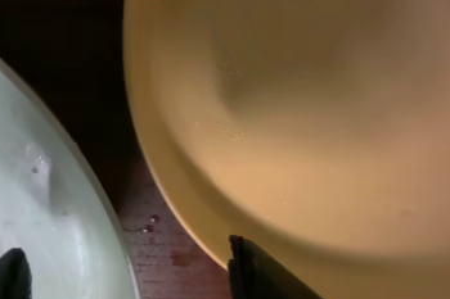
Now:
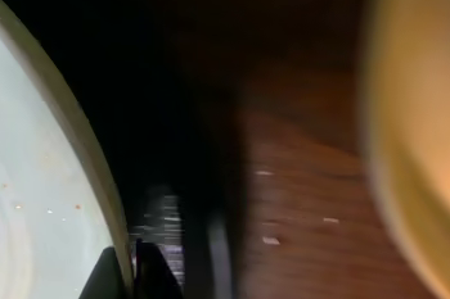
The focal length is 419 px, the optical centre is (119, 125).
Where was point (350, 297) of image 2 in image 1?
[177, 283]
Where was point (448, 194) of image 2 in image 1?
[222, 187]
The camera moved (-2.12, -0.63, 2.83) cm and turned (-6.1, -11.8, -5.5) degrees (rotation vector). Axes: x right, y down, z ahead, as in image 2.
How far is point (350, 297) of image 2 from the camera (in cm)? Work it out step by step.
In image 1: (177, 283)
Lens distortion: small
With the camera's turn undone = (177, 283) rotated by (6.1, 11.8, 5.5) degrees = (251, 249)
Shift in x = 251 - 350 = -99 px
Pixels from centre = 251 - 119 = 132 px
Depth = (focal length * move right - pixels from centre * move ahead) / shift = (419 * (-2.12) - 132 * 2.83) / (-99) = (-888.28 - 373.56) / (-99) = -1261.84 / (-99) = 12.7 cm
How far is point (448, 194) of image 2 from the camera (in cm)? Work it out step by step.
In image 1: (222, 187)
Lens distortion: small
With the camera's turn undone = (222, 187) rotated by (6.1, 11.8, 5.5) degrees = (313, 159)
Shift in x = 313 - 448 = -135 px
Pixels from centre = 313 - 119 = 194 px
Depth = (focal length * move right - pixels from centre * move ahead) / shift = (419 * (-2.12) - 194 * 2.83) / (-135) = (-888.28 - 549.02) / (-135) = -1437.3 / (-135) = 10.6 cm
